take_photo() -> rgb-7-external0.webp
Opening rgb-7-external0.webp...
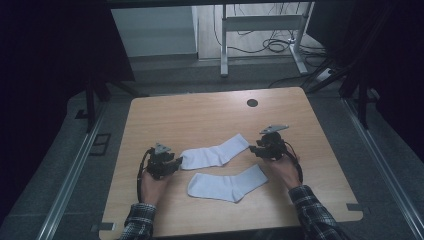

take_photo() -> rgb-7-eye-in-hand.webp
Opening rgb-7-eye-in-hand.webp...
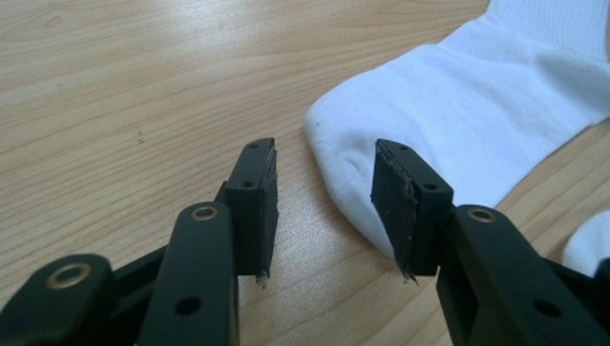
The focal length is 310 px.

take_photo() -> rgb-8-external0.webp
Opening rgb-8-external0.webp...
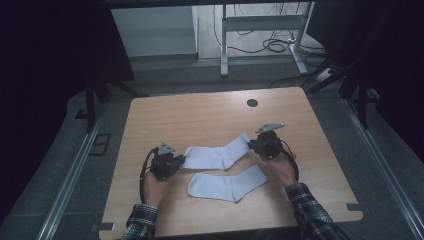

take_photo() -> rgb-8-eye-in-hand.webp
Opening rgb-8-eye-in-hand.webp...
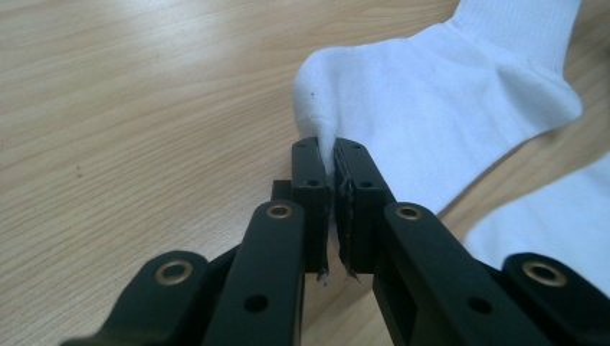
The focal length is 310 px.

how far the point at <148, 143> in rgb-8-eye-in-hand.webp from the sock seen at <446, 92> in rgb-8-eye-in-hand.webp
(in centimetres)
15.5cm

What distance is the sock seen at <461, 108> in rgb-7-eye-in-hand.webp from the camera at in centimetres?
15.2cm

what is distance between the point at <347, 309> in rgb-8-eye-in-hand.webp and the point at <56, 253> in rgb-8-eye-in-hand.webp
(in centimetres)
11.7cm

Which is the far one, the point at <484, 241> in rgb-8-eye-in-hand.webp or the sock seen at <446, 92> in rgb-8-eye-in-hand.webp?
the sock seen at <446, 92> in rgb-8-eye-in-hand.webp

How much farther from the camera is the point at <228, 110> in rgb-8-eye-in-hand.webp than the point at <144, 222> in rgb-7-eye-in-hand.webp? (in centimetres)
4.9cm

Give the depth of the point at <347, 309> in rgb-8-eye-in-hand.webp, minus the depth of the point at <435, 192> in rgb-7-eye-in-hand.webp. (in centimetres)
5.0cm

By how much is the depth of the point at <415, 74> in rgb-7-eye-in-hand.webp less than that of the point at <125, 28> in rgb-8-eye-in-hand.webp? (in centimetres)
2.5cm

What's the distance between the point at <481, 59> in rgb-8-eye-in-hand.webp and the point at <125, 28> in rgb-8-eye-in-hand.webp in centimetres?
21.2cm

